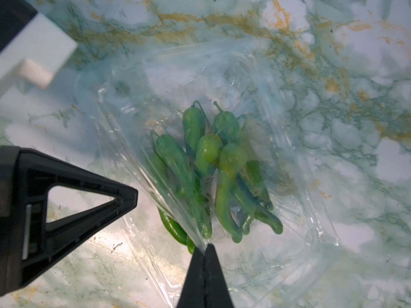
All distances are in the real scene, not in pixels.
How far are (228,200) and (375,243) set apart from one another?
180 mm

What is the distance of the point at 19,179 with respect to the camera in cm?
9.2

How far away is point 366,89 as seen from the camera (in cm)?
20.9

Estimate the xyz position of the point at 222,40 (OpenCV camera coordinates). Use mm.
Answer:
(18, -114, 198)

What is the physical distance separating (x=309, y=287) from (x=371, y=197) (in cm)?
11.3

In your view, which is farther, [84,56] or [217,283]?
[84,56]

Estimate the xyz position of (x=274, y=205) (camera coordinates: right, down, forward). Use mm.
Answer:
(74, 51, 204)

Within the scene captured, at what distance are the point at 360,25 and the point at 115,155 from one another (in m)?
0.297

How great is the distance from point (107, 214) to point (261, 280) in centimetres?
17.1

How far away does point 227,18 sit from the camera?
19.8 cm

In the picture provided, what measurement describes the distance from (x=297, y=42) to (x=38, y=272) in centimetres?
28.4

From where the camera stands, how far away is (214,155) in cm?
15.9

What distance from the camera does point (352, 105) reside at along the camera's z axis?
208 mm

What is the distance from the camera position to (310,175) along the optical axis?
20.6 centimetres

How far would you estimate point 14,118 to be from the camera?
0.608ft

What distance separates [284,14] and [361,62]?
9.8cm

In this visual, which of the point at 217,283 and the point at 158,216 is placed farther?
the point at 158,216

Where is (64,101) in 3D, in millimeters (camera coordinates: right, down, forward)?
(-149, -51, 187)

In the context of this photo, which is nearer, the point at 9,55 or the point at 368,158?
the point at 9,55

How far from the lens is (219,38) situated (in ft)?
0.648

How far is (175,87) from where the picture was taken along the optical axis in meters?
0.194
